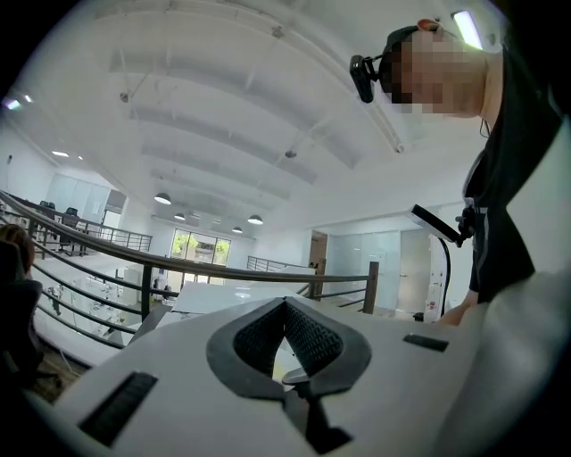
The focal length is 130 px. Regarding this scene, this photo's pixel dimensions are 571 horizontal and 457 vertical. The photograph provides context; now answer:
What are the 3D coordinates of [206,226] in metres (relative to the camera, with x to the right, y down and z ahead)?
(-3.985, -0.131, 6.268)

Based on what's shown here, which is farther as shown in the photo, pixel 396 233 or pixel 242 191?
pixel 242 191

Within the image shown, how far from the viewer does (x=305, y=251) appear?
4.81m

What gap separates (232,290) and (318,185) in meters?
4.22

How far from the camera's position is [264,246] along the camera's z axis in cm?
694.0

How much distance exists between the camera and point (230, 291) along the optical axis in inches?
21.28

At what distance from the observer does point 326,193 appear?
12.565ft

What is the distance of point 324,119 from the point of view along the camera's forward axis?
2053mm

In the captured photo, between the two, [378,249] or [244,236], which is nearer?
[378,249]

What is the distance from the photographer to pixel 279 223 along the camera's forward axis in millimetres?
5602

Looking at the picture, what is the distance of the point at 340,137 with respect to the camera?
2.53m

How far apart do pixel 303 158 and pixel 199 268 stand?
363.2 cm

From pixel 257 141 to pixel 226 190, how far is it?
299.5 cm

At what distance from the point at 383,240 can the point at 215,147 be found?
19.653 feet

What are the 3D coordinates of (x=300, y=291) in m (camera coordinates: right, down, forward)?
(0.379, 1.594, 3.235)

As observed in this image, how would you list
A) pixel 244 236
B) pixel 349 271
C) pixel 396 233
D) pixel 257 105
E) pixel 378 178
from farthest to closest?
pixel 244 236, pixel 349 271, pixel 396 233, pixel 378 178, pixel 257 105

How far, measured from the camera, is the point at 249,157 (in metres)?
3.67

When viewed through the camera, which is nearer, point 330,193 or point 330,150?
point 330,150

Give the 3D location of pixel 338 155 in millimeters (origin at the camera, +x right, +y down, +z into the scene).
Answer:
(1260, -1733, 2845)

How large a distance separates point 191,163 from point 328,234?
5.93 m

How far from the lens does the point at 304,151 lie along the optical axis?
3.20 m

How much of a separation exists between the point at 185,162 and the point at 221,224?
3.69m

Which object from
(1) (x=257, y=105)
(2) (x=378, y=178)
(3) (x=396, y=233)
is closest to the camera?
(1) (x=257, y=105)
